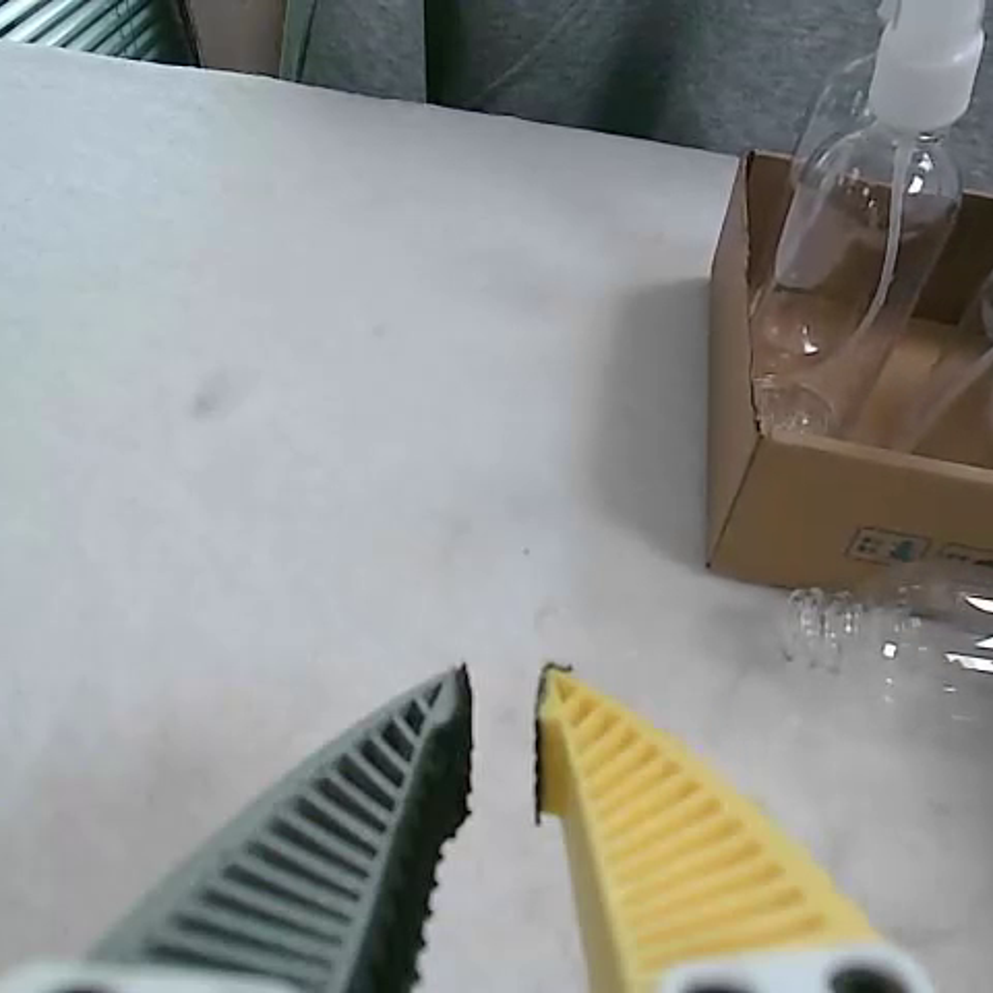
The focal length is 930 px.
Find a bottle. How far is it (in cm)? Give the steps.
Position in the image: (876, 197)
Endpoints: (795, 186), (945, 239)
Apparent size = sqrt((945 - 795)^2 + (239 - 186)^2) = 159 px
Physical size: about 4.0 cm
Distance = focal length * physical size / apparent size = 930 * 4.0 / 159 = 23.4 cm
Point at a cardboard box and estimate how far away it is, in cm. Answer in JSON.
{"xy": [807, 512], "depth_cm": 23.4}
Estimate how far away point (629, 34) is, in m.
0.422
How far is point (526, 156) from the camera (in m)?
0.406
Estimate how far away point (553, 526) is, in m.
0.262
